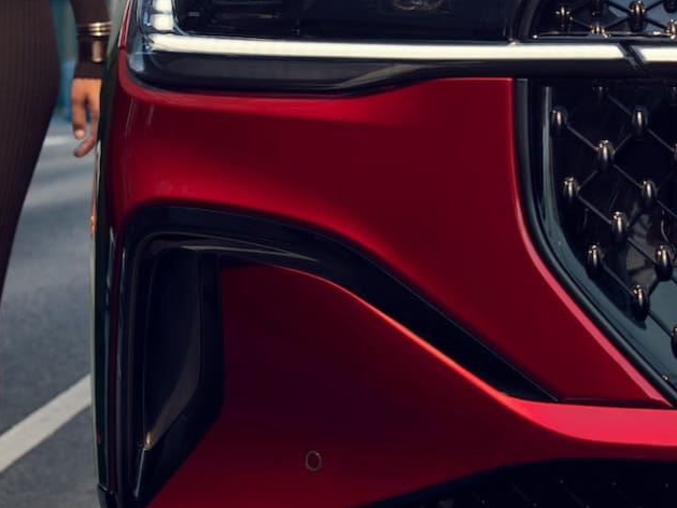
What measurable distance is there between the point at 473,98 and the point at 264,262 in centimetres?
27

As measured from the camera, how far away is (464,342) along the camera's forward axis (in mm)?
2243

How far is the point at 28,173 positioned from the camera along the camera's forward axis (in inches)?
141

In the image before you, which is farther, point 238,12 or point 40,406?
point 40,406

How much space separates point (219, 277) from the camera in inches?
92.5

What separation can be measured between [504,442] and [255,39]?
51 cm

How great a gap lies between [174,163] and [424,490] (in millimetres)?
430

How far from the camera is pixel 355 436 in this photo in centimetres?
228

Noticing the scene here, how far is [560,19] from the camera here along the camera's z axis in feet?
7.49

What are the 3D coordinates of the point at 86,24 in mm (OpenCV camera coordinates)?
(-404, -369, 3672)

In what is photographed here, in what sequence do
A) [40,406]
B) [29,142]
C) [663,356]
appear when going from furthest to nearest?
1. [40,406]
2. [29,142]
3. [663,356]

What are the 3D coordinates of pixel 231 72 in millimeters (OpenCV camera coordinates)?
(-111, -189, 2377)

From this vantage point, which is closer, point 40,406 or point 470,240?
point 470,240

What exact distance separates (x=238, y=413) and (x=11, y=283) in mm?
8729

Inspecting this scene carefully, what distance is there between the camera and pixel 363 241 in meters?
2.27

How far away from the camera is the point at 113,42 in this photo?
273cm

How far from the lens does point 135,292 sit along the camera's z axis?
2433 mm

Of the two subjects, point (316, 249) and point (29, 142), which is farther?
point (29, 142)

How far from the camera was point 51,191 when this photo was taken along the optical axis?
19.8m

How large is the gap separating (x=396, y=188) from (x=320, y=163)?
0.09 metres

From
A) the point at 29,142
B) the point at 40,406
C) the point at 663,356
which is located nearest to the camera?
the point at 663,356

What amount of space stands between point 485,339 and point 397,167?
7.7 inches

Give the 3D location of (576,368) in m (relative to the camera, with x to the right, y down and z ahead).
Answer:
(0.23, 0.11, 2.21)
